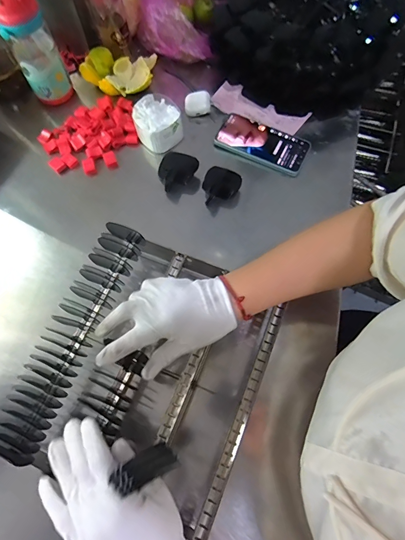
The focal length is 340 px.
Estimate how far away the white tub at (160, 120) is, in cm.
62.3
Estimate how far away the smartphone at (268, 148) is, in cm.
61.6
